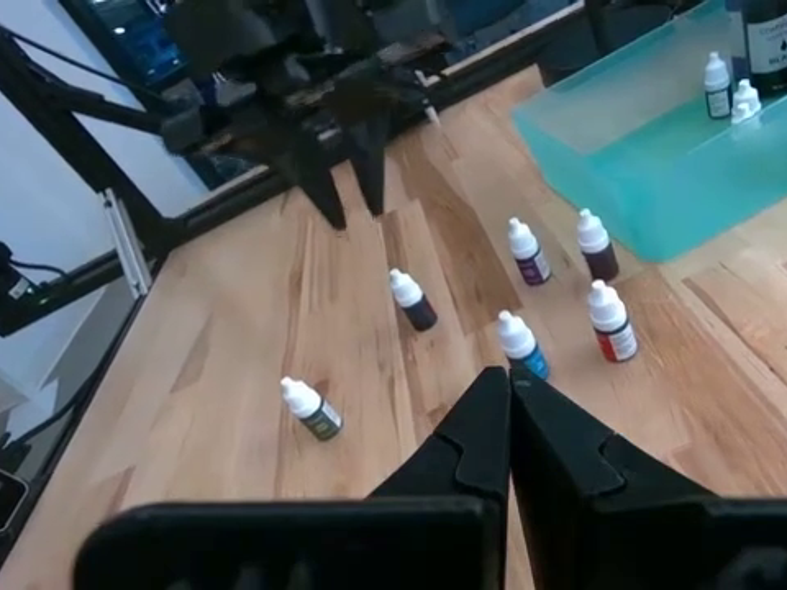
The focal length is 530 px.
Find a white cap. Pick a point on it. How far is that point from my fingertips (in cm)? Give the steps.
Where the fingertips would meet: at (513, 386), depth: about 10.9 cm
White cap: at (512, 330), depth: about 27.6 cm
Ahead = object depth - fingertip depth = 27.6 - 10.9 = 16.7 cm
Right of the fingertips: about 1.5 cm
Down from the fingertips: about -0.1 cm
Straight-line distance = sqrt(ahead^2 + right^2 + down^2) = sqrt(16.7^2 + 1.5^2 + (-0.1)^2) = 16.8 cm
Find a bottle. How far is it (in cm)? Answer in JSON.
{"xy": [309, 407], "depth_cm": 31.5}
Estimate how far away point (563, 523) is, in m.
0.07
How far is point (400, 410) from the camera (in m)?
0.32
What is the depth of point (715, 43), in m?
0.44
